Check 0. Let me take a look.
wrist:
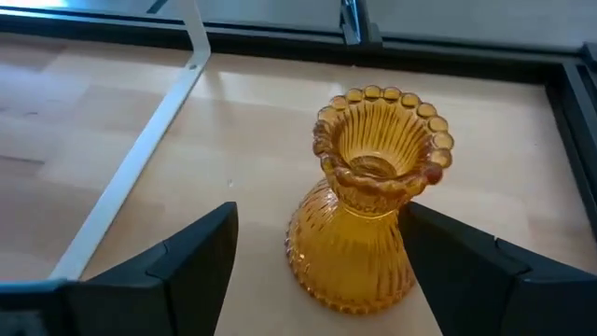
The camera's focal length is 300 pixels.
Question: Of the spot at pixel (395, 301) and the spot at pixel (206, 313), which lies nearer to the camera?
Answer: Closer: the spot at pixel (206, 313)

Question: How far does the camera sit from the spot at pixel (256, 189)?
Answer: Roughly 18.1 centimetres from the viewpoint.

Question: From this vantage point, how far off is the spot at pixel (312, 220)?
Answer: Maybe 13.6 centimetres.

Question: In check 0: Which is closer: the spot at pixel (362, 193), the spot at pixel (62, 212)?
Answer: Should be the spot at pixel (362, 193).

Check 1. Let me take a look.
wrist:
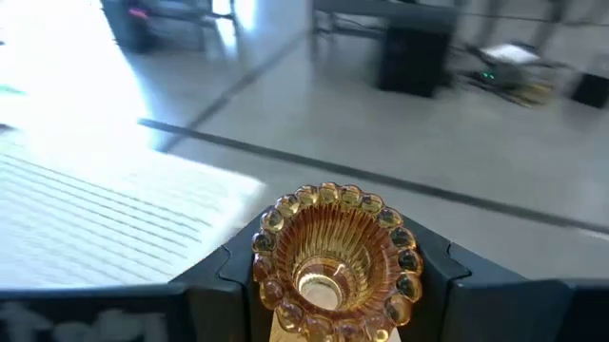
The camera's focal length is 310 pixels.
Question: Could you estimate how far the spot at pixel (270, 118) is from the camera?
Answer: It's about 227.7 centimetres away.

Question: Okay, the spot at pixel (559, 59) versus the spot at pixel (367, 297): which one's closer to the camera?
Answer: I'd say the spot at pixel (367, 297).

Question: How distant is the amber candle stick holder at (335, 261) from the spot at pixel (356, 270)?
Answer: I'd say 0.7 centimetres.

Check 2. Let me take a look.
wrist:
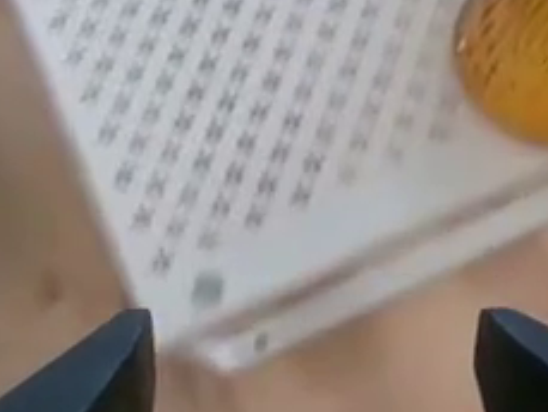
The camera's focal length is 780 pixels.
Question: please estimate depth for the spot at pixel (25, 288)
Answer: Close to 38.8 centimetres.

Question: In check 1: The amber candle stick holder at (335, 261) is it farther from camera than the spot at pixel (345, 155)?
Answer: No

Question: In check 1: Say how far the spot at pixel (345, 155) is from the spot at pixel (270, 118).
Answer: Estimated: 66.3 centimetres.

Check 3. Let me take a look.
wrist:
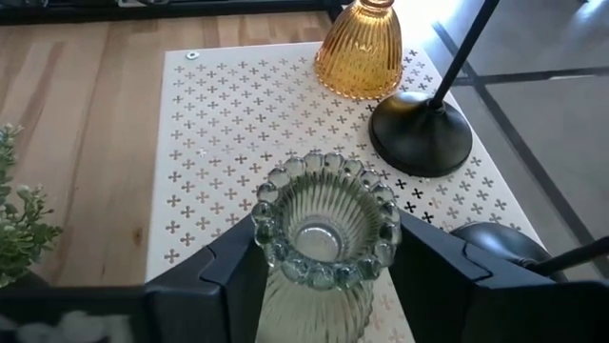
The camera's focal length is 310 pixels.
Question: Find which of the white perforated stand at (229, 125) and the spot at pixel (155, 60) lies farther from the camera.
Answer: The spot at pixel (155, 60) is the farther one.

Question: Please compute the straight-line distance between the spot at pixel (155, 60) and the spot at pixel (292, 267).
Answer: About 45.2 centimetres.

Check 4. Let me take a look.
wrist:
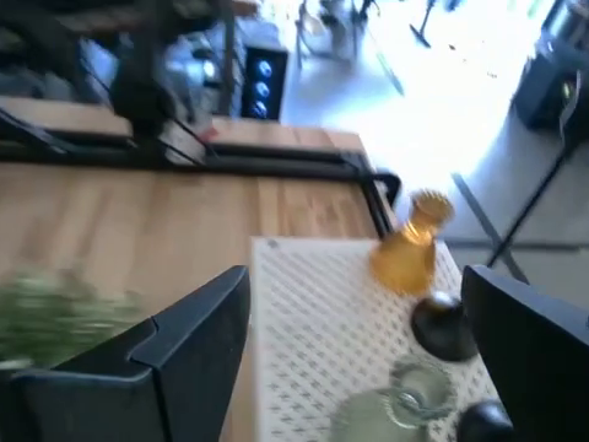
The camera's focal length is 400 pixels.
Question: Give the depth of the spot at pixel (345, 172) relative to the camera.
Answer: 71.7 centimetres, roughly.

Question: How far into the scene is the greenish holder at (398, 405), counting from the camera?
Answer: Around 22.0 centimetres.

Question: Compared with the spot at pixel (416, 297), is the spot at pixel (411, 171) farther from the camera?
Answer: Yes

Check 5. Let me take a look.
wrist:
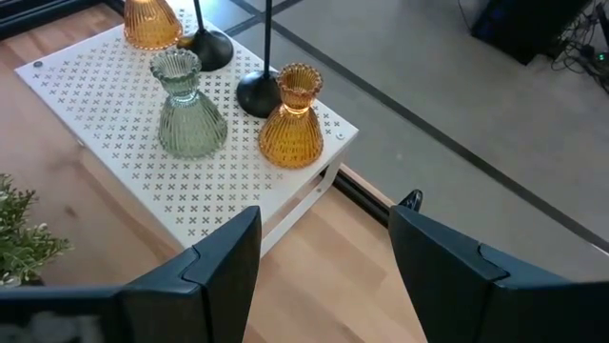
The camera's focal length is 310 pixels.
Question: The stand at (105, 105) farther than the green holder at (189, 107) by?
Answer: The gap is 4.5 centimetres.

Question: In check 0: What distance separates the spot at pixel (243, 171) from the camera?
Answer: Around 18.9 centimetres.

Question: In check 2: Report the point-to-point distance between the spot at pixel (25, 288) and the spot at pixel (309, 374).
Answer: That's roughly 14.9 centimetres.

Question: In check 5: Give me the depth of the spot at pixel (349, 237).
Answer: Around 43.3 centimetres.

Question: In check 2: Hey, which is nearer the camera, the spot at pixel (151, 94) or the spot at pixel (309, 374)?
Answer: The spot at pixel (151, 94) is closer.

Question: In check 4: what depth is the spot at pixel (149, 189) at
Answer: 63.6 centimetres from the camera.

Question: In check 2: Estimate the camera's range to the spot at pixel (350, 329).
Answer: Somewhere near 36.7 centimetres.

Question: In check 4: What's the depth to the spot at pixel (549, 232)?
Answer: Estimated at 217.7 centimetres.

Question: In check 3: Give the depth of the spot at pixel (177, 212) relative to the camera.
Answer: 17.3 centimetres.

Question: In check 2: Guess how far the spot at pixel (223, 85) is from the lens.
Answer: About 25.8 centimetres.

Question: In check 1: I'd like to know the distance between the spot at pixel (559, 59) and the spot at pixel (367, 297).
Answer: ~361.9 centimetres

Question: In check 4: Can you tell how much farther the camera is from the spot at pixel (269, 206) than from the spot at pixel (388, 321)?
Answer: The spot at pixel (269, 206) sits 29.4 centimetres further back.

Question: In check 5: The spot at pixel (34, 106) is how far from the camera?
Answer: It's roughly 47.4 centimetres from the lens.

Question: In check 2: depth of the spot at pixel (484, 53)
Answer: Somewhere near 23.6 centimetres.

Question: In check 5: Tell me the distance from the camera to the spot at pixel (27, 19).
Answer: It's 54.8 centimetres away.

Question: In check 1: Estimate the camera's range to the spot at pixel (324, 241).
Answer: Depth: 9.2 centimetres.

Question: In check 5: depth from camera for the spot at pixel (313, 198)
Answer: 45.4 centimetres or so.

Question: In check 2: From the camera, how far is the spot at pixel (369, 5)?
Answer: Looks like 26.3 centimetres.

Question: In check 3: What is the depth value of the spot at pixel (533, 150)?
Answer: That's 153.9 centimetres.

